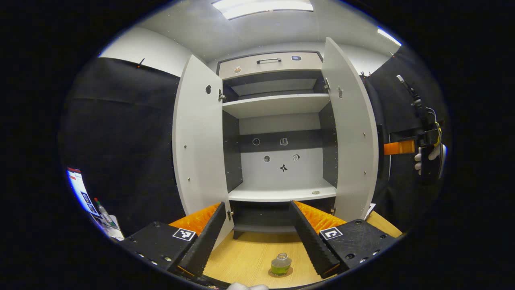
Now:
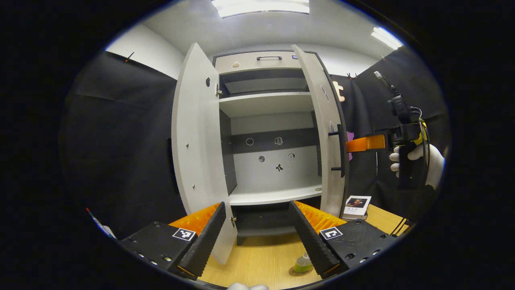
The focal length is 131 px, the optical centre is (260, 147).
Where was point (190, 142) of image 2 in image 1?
[188, 143]
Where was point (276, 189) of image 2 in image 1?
[276, 189]
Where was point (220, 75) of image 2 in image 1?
[223, 80]
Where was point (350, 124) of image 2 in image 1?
hidden
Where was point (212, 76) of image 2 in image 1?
[213, 83]
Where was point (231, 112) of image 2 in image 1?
[238, 114]
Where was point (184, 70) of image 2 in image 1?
[182, 80]
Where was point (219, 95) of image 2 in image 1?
[222, 99]
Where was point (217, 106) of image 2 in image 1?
[219, 110]
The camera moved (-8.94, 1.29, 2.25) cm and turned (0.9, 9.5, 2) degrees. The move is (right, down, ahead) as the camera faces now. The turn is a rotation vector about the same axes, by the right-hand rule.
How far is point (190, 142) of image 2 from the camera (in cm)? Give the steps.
In image 1: (188, 143)
Lens distortion: too large to triangulate
Estimated depth ≈ 25.2 cm
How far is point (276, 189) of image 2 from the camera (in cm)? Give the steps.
In image 1: (276, 189)
Lens distortion: too large to triangulate
Estimated depth ≈ 56.7 cm
